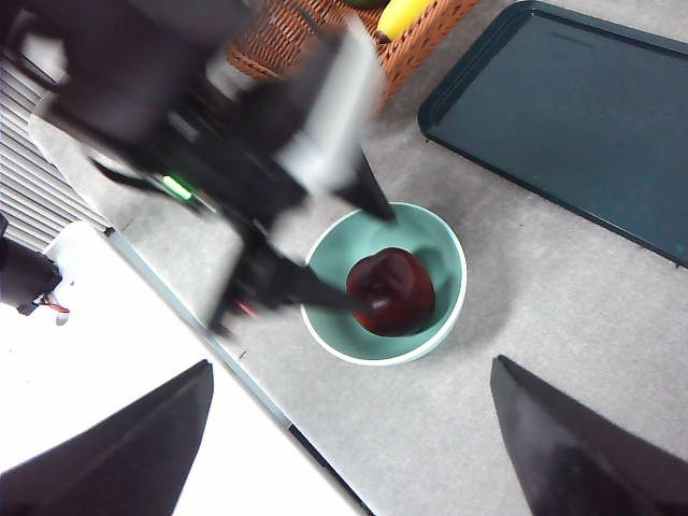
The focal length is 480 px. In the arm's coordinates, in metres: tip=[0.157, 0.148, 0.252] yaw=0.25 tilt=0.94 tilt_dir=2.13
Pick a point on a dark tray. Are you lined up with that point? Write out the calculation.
Dark tray: at (564, 101)
Spot straight below the gripper: (488, 467)
Offset right in the image ≈ 0.098 m
Offset up in the image ≈ 0.269 m
Image right, in the arm's axes = (cos(yaw), sin(yaw)) = (cos(0.25), sin(0.25)) = (0.969, 0.247)
Image up, in the arm's axes = (-sin(yaw), cos(yaw)) = (-0.247, 0.969)
Move = offset right * image right + offset up * image up = 0.098 * (0.969, 0.247) + 0.269 * (-0.247, 0.969) = (0.029, 0.285) m
Target = tip + move = (0.157, 0.148) + (0.029, 0.285) = (0.186, 0.433) m
Distance to move = sqrt(0.029^2 + 0.285^2) = 0.286 m
Lined up (within 0.02 m)? 0.286 >= 0.02, so no
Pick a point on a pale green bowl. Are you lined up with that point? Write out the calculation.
Pale green bowl: at (419, 231)
Spot straight below the gripper: (488, 467)
Offset right in the image ≈ -0.022 m
Offset up in the image ≈ 0.153 m
Image right, in the arm's axes = (cos(yaw), sin(yaw)) = (cos(0.25), sin(0.25)) = (0.969, 0.247)
Image up, in the arm's axes = (-sin(yaw), cos(yaw)) = (-0.247, 0.969)
Move = offset right * image right + offset up * image up = -0.022 * (0.969, 0.247) + 0.153 * (-0.247, 0.969) = (-0.059, 0.143) m
Target = tip + move = (0.157, 0.148) + (-0.059, 0.143) = (0.098, 0.291) m
Distance to move = sqrt((-0.059)^2 + 0.143^2) = 0.155 m
Lined up (within 0.02 m)? 0.155 >= 0.02, so no
